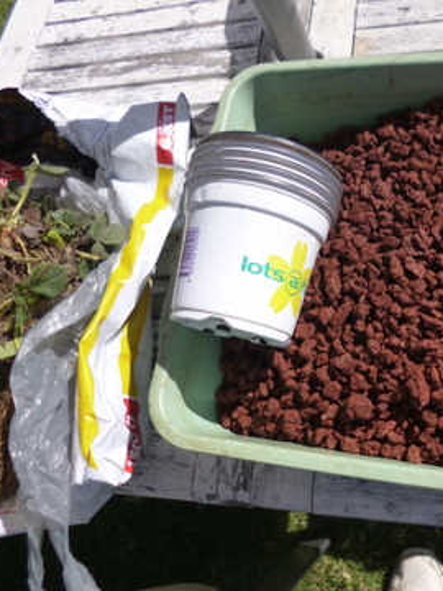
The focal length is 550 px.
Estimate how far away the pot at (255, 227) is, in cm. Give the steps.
Opposite edges: (274, 136), (233, 337)
Actual span ≈ 18.5 cm
Span in the image = √((274 - 233)² + (337 - 136)²) = 205 px
Depth = focal length × actual span / span in the image = 550 × 18.5 / 205 = 49.6 cm
